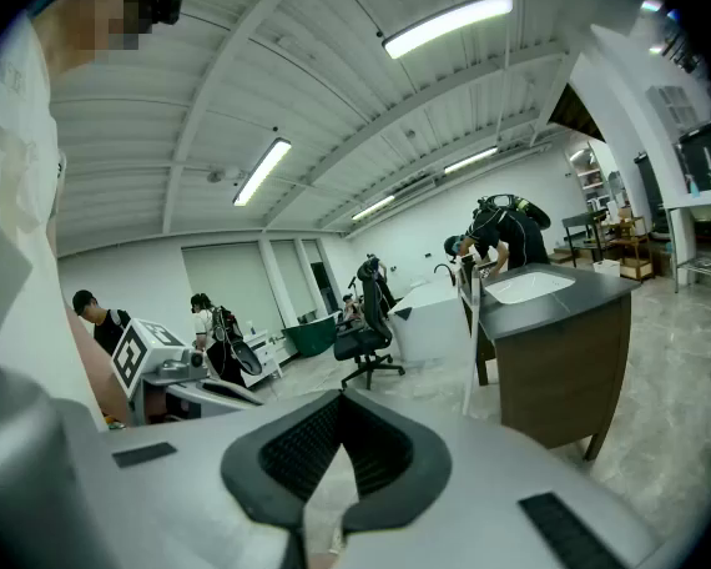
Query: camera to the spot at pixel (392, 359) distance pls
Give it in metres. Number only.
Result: 2.03
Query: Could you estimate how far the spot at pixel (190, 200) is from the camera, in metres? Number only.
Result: 1.95
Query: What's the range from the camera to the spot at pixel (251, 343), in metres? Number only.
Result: 2.40
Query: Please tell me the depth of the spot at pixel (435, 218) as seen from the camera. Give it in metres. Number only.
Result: 4.63
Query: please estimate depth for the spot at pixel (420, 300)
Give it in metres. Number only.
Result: 1.99
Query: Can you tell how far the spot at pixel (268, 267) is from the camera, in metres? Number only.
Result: 3.57
